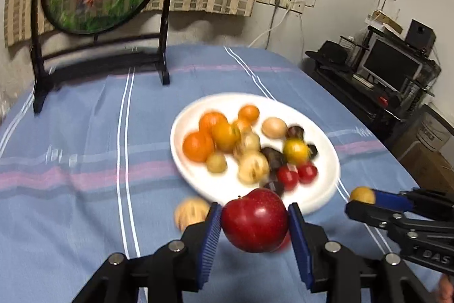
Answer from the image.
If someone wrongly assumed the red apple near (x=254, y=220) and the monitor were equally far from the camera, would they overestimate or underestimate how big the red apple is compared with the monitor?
overestimate

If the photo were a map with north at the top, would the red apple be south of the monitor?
yes

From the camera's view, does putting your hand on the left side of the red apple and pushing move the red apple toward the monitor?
yes

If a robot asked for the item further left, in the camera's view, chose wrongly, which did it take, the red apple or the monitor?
the monitor

